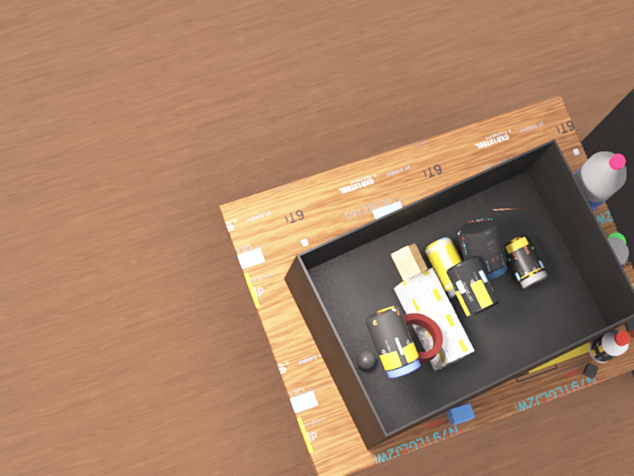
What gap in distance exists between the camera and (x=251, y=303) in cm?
433.1

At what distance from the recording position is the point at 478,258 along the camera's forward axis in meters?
3.311

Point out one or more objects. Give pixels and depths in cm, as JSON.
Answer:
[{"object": "jar", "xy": [444, 260], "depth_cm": 338.2}, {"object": "ball", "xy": [366, 360], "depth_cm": 332.6}]

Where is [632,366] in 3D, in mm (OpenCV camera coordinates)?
(679, 276, 3446)

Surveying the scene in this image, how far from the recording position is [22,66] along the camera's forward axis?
4406mm

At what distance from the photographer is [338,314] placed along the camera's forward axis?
3383 millimetres

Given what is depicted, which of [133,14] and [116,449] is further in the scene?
[133,14]

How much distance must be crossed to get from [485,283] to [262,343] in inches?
45.25

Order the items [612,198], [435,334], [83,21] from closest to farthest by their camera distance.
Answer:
[435,334]
[612,198]
[83,21]

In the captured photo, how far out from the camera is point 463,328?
3413 mm

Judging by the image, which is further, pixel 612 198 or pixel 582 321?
pixel 612 198

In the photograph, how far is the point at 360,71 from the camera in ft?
14.887

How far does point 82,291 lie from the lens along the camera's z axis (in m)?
4.276

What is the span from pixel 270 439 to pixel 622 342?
4.112 ft

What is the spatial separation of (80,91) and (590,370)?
1.733 metres

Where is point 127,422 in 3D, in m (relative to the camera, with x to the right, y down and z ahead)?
(-0.498, 0.485, 4.209)

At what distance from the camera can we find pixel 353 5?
4583 millimetres

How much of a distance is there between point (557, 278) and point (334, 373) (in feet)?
1.789
